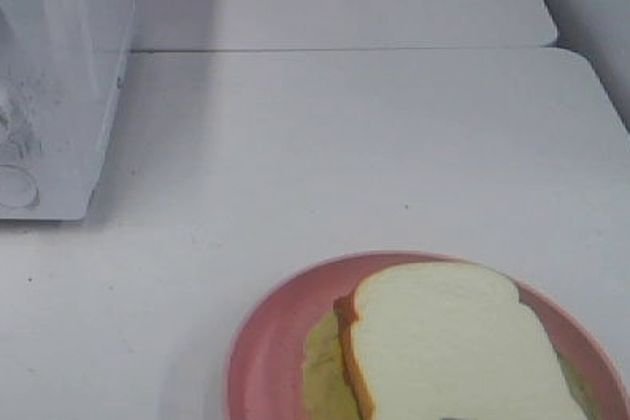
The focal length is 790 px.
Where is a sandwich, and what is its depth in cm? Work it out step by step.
Pixel: (432, 343)
Edge pixels: (308, 419), (570, 368)
Size in pixels = sqrt((570 - 308)^2 + (419 - 368)^2) = 267 px
Actual size ≈ 13.6 cm
Depth = focal length * actual size / size in pixels = 790 * 13.6 / 267 = 40.2 cm
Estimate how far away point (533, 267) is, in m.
0.516
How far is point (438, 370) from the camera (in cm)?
40.1
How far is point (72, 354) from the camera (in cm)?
48.2
